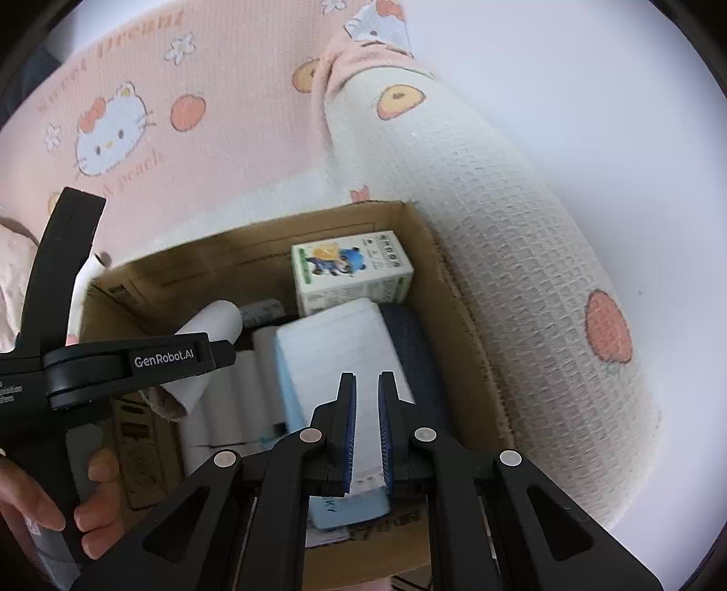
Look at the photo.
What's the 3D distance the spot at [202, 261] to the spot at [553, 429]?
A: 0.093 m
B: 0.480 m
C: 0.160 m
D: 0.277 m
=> D
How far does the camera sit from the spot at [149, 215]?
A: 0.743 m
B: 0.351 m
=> B
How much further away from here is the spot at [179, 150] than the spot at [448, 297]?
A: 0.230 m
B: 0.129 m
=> B
